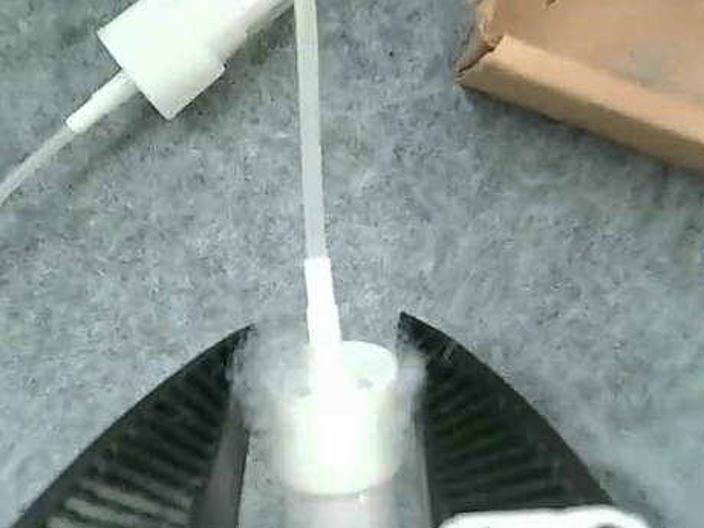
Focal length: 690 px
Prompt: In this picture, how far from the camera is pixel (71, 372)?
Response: 169 millimeters

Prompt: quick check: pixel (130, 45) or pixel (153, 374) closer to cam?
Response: pixel (130, 45)

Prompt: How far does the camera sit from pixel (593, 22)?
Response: 153 millimeters

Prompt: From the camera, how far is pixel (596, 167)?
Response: 161 millimeters

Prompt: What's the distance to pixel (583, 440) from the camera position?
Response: 171 millimeters

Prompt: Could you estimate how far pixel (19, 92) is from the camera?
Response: 158 millimeters

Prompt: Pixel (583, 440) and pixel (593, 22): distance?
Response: 97 millimeters

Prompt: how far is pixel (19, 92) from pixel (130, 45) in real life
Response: 42 millimeters

